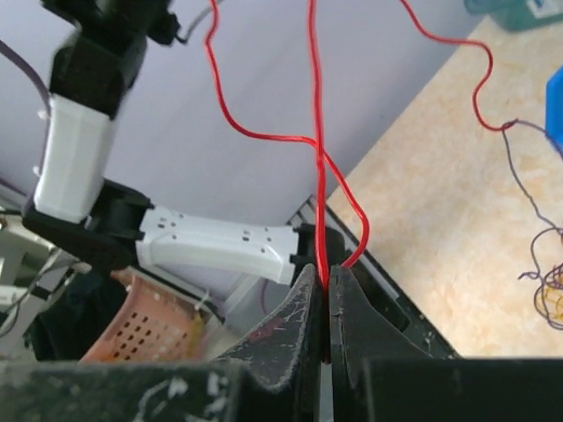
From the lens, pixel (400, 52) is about 34 inches away.
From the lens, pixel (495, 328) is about 20 inches away.
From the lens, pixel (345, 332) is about 3 inches away.
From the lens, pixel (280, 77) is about 33 inches away.
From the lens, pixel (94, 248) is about 23 inches away.
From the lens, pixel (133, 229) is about 23 inches away.
